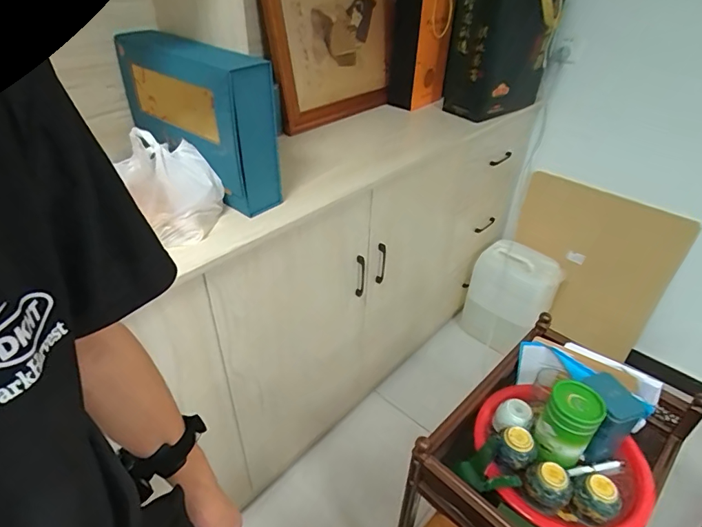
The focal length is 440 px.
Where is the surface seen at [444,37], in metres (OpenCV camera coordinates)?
(0.247, -0.601, 1.179)

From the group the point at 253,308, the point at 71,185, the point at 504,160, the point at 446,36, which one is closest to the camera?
the point at 71,185

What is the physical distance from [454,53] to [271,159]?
673 millimetres

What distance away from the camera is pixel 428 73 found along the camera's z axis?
1.235 metres

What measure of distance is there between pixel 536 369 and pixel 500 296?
28.25 inches

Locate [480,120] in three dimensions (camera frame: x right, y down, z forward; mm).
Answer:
(362, -399, 1237)

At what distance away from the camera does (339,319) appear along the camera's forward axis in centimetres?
111.5

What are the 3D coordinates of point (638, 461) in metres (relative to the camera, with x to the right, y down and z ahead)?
(0.505, 0.346, 0.777)

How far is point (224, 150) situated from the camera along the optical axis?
763mm

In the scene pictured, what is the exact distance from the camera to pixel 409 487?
0.807m

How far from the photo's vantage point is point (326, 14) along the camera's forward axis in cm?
109.5

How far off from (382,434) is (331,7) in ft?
3.997

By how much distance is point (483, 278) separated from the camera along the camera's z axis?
5.338 ft

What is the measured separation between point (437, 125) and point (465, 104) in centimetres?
10.9

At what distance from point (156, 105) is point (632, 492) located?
3.654 ft

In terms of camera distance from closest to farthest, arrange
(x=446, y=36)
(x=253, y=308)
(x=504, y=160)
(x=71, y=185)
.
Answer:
(x=71, y=185) < (x=253, y=308) < (x=446, y=36) < (x=504, y=160)

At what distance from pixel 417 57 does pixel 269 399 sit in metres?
0.961

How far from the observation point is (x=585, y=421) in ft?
2.324

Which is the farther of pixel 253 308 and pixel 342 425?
pixel 342 425

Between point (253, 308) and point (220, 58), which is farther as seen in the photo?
point (253, 308)

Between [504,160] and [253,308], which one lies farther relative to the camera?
[504,160]

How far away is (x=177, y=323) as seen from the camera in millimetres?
764

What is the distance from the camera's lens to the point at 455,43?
116.6 cm
